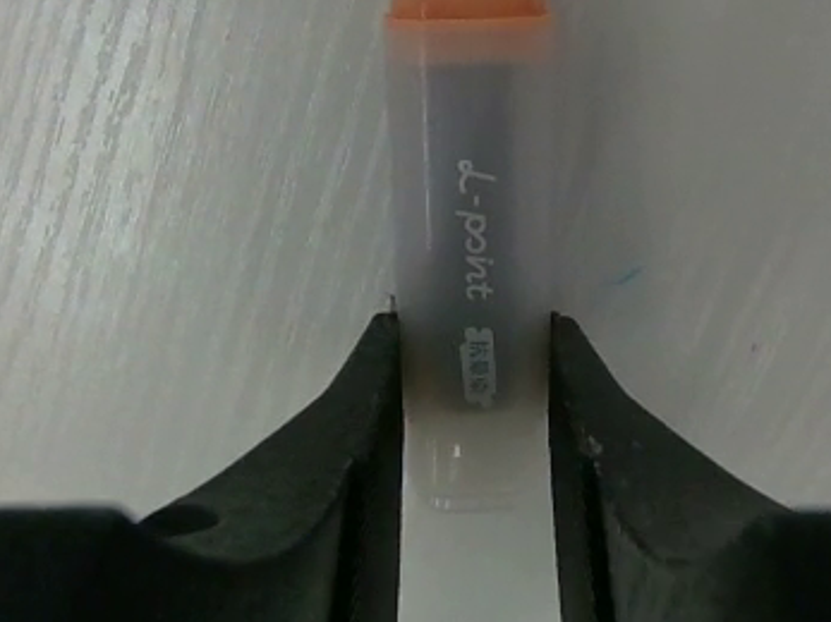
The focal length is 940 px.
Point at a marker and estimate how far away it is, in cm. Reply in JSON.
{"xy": [470, 22], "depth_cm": 12.7}
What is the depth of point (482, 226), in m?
0.134
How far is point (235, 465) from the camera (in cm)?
9.0
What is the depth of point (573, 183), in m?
0.147
